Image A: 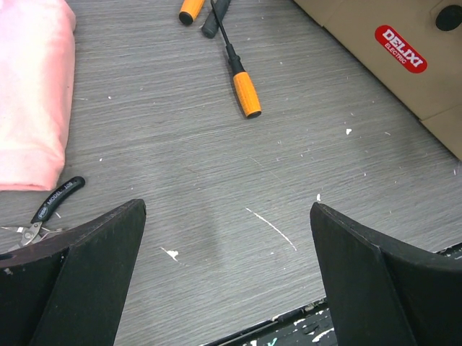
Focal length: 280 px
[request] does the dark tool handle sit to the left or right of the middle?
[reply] left
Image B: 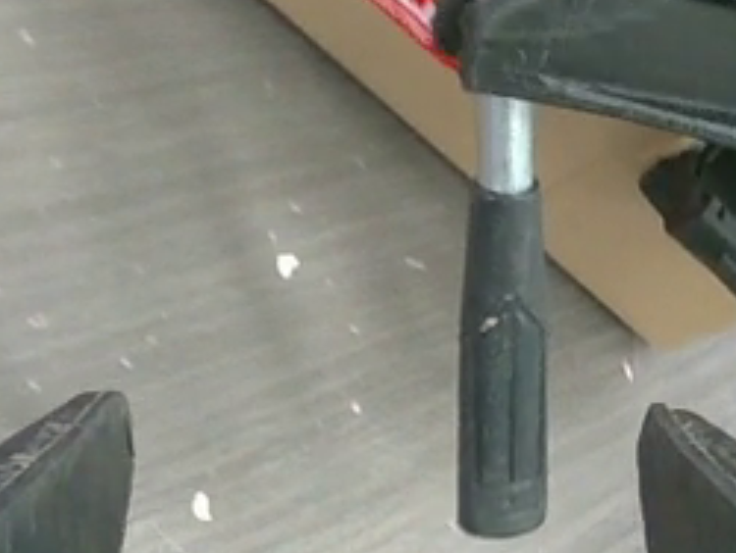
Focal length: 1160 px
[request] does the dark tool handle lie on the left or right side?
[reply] right
